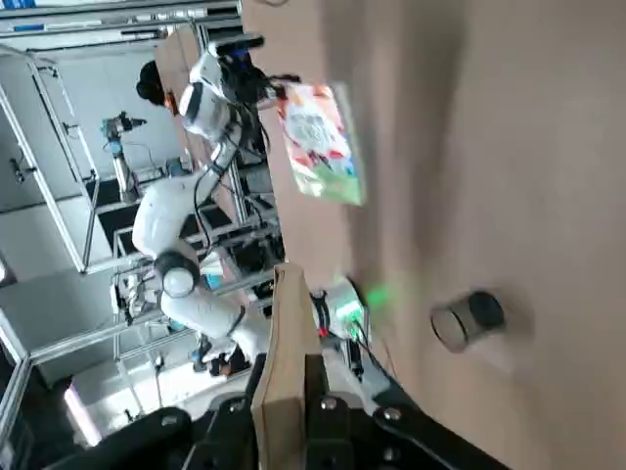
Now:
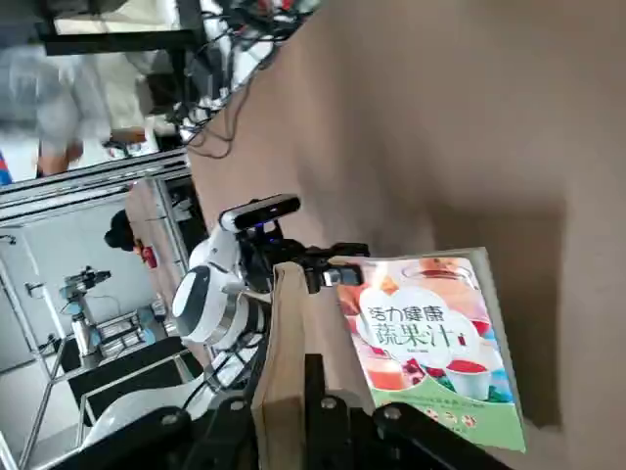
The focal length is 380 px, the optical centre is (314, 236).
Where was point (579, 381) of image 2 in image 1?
[520, 174]
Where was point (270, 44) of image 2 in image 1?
out of view
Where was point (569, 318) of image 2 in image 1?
[525, 131]
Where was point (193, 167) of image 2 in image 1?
[246, 14]
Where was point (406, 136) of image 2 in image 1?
out of view
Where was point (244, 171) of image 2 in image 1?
[301, 19]
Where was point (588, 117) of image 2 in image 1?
out of view
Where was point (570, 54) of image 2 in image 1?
out of view
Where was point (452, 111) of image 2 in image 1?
out of view
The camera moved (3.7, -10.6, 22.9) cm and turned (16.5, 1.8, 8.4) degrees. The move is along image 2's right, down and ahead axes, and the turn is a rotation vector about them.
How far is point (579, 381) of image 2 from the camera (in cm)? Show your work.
In image 1: (520, 174)
Lens distortion: small
With the camera's turn undone = (520, 174) rotated by (-16.5, -1.8, -8.4) degrees = (499, 256)
Parallax in y = 256 - 381 = -125 px
Pixels from centre = 256 - 236 = 20 px
Depth = (focal length * move down - pixels from centre * move ahead) / parallax = (380 * (-10.6) - 20 * 22.9) / (-125) = (-4028 - 458) / (-125) = -4486 / (-125) = 35.9 cm
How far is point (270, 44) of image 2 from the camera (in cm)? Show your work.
In image 1: out of view, so can't triangulate
Estimated depth ≈ 63.9 cm
